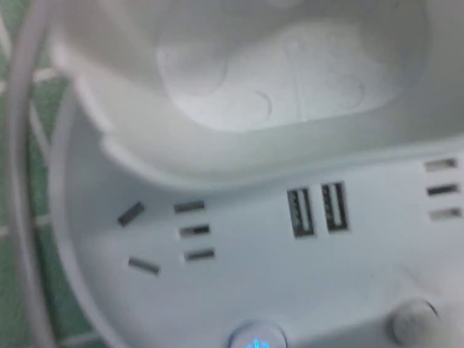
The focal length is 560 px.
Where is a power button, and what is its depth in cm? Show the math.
Pixel: (258, 346)
Edge pixels: (230, 346), (286, 346)
Size in the image = 286 − 230 = 56 px
Real size ≈ 1.5 cm
Depth = focal length × real size ÷ size in the image = 560 × 1.5 ÷ 56 = 15.0 cm
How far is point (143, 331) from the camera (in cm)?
14.8
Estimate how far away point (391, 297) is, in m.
0.148
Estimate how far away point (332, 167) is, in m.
0.085
